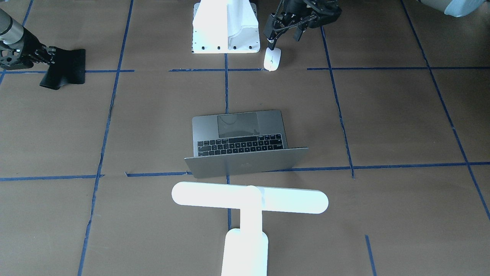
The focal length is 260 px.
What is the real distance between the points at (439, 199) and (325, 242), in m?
0.397
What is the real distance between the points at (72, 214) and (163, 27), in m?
0.758
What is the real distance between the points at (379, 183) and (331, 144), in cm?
19.0
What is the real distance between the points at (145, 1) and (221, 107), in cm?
61.7
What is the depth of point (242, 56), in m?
1.024
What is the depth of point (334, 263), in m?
0.743
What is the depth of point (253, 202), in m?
0.459
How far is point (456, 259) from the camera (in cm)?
75.9
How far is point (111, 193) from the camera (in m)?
0.793
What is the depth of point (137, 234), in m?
0.751
